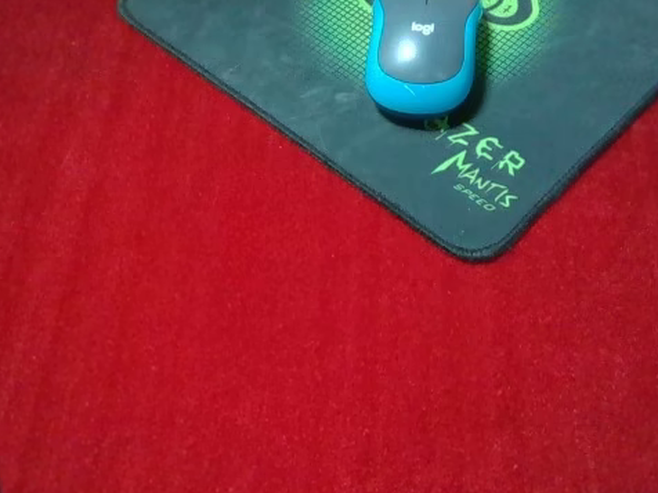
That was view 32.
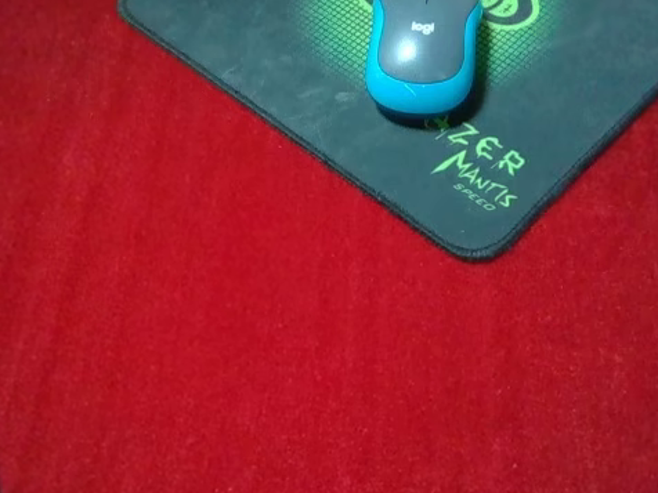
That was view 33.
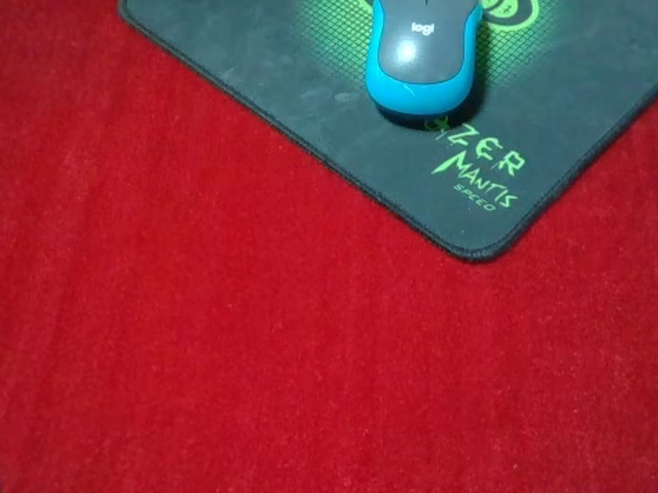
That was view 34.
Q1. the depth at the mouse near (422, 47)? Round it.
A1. 42 cm.

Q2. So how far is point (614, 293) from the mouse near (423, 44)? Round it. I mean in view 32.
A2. 15 cm.

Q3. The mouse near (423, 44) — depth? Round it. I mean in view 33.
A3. 42 cm.

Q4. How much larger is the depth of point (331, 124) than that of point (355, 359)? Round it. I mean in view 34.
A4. 7 cm.

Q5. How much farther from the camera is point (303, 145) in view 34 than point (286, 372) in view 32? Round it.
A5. 7 cm.

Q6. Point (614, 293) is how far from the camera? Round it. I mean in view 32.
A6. 39 cm.

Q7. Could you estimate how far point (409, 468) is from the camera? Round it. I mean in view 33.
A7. 35 cm.

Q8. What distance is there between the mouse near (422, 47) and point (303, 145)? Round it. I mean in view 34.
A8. 8 cm.

